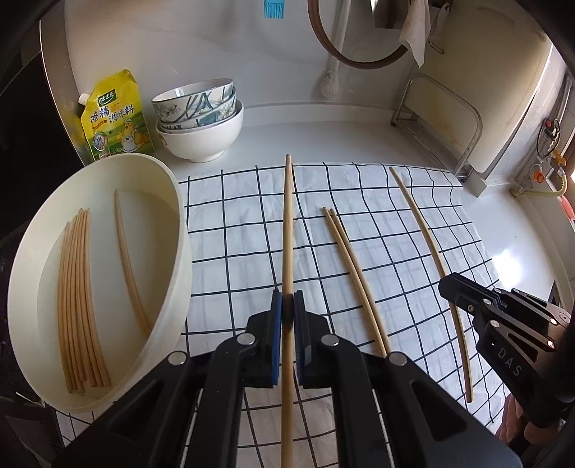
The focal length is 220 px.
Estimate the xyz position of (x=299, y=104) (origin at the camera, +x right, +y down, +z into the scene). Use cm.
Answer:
(2.5, -26.8, 37.4)

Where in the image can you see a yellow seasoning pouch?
(115,115)

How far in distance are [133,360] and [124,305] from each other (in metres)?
0.06

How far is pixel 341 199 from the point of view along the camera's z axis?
0.29 metres

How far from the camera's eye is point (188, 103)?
0.670ft

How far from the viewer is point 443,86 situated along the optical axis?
26.8cm

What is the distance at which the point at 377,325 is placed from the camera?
199 mm

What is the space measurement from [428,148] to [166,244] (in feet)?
1.67

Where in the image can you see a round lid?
(355, 36)

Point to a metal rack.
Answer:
[479,125]

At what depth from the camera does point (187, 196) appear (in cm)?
26.5

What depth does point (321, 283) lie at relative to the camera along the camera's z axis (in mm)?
225

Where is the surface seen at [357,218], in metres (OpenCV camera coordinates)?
(0.091, -0.030, 0.275)

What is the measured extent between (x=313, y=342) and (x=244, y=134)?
38.4 centimetres

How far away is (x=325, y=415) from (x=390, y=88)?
0.59 metres

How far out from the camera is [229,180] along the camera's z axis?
0.28 metres

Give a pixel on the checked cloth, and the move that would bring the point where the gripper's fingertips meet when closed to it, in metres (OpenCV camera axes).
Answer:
(395, 230), offset (0.145, -0.049, 0.140)

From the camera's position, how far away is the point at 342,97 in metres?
0.38

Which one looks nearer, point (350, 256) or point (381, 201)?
point (350, 256)

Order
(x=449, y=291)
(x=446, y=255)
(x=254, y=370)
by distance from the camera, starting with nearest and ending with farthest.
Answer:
(x=254, y=370) < (x=449, y=291) < (x=446, y=255)

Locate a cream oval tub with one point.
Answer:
(172, 273)

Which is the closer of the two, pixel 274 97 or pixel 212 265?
pixel 212 265

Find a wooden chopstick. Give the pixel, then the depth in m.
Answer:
(287,230), 0.151 m
